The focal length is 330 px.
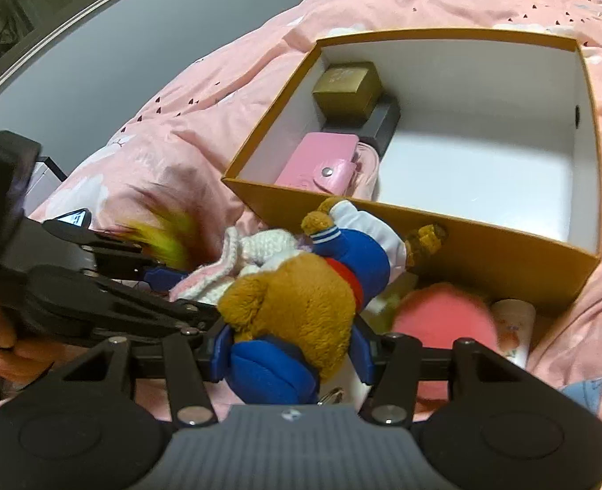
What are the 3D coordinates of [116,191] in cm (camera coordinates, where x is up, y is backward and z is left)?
(5.5, -30.3, 19.3)

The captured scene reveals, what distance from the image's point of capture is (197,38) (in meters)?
1.364

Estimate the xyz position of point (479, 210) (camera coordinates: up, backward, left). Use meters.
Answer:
(0.032, -0.276, -0.168)

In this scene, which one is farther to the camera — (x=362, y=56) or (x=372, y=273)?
(x=362, y=56)

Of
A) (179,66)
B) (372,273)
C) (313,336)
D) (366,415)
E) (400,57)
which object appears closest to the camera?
(366,415)

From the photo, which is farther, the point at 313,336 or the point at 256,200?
the point at 256,200

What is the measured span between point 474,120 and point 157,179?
35.5cm

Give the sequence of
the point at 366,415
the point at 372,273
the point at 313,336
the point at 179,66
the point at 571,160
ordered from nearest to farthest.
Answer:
the point at 366,415 → the point at 313,336 → the point at 372,273 → the point at 571,160 → the point at 179,66

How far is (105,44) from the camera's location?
1.040 m

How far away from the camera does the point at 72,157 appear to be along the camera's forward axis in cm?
113.8

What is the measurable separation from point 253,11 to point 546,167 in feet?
6.094

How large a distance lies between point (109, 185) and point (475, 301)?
1.179 ft

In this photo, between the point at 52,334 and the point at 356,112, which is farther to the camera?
the point at 356,112

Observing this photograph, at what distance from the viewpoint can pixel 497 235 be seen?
0.159m

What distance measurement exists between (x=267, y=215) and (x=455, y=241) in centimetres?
18.8

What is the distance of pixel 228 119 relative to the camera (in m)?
0.369

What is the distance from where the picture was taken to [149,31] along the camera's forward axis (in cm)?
116.3

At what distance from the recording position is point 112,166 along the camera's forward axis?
335 mm

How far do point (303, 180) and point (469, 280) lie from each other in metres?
0.180

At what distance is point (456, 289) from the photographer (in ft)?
0.699

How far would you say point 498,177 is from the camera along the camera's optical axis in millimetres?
281

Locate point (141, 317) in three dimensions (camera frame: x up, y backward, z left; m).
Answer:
(-0.035, -0.144, 0.077)

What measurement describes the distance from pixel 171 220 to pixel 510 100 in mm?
384
